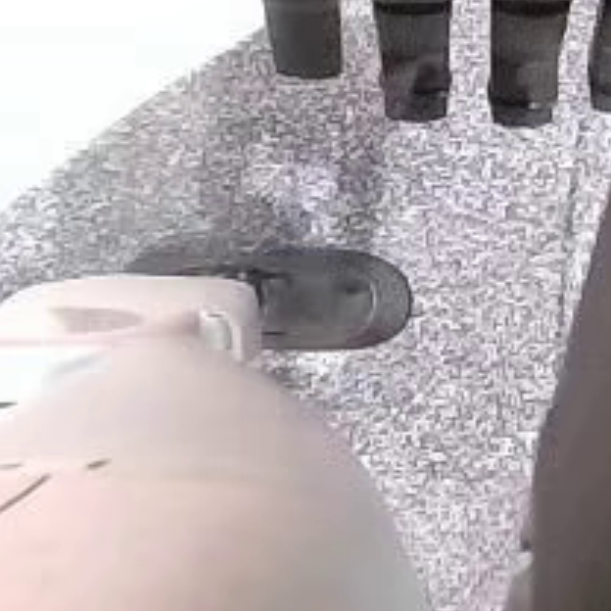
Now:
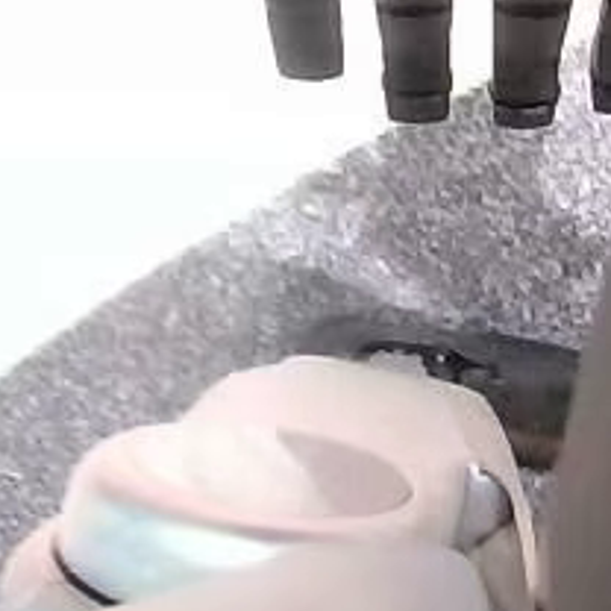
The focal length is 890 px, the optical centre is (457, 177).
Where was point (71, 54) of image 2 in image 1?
out of view
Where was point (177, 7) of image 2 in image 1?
out of view
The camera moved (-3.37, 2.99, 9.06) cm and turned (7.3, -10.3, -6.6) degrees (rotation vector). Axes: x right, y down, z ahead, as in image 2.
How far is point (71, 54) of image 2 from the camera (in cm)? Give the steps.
Same point in image 1: out of view, so can't triangulate
Depth by eye ≈ 55.2 cm
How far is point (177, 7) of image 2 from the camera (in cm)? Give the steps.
Same point in image 1: out of view, so can't triangulate
Depth by eye ≈ 55.6 cm
